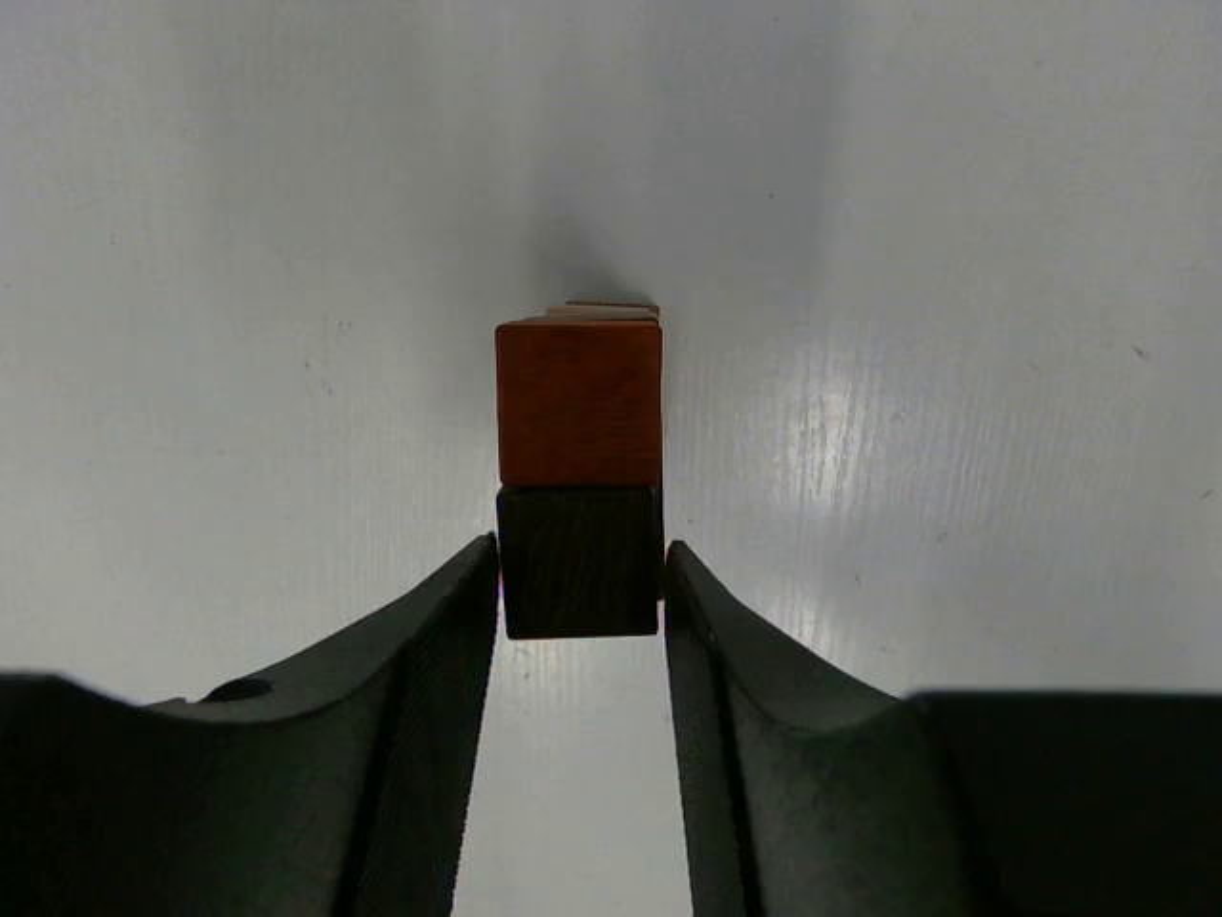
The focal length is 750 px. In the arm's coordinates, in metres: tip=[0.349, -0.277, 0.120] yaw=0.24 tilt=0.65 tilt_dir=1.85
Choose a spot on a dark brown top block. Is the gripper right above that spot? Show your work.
Dark brown top block: pixel (579, 566)
Spot straight below the gripper: (578, 552)
Error right in the picture ~ 0.001 m
Error up in the picture ~ 0.000 m
Picture right, in the arm's axes = (cos(yaw), sin(yaw)) = (cos(0.24), sin(0.24)) = (0.971, 0.238)
Picture up, in the arm's axes = (-sin(yaw), cos(yaw)) = (-0.238, 0.971)
Move = error right * picture right + error up * picture up = 0.001 * (0.971, 0.238) + 0.000 * (-0.238, 0.971) = (0.001, 0.000) m
New position = tip + move = (0.349, -0.277) + (0.001, 0.000) = (0.350, -0.277) m
Length of the move = sqrt(0.001**2 + 0.000**2) = 0.001 m
Lined up (within 0.02 m)? 0.001 < 0.02, so yes
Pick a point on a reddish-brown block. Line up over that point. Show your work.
Reddish-brown block: pixel (579, 402)
Spot straight below the gripper: (578, 552)
Error right in the picture ~ 0.000 m
Error up in the picture ~ 0.031 m
Picture right, in the arm's axes = (cos(yaw), sin(yaw)) = (cos(0.24), sin(0.24)) = (0.971, 0.238)
Picture up, in the arm's axes = (-sin(yaw), cos(yaw)) = (-0.238, 0.971)
Move = error right * picture right + error up * picture up = 0.000 * (0.971, 0.238) + 0.031 * (-0.238, 0.971) = (-0.007, 0.030) m
New position = tip + move = (0.349, -0.277) + (-0.007, 0.030) = (0.342, -0.247) m
Length of the move = sqrt((-0.007)**2 + 0.030**2) = 0.031 m
Lined up before the move (within 0.02 m)? 0.031 >= 0.02, so no
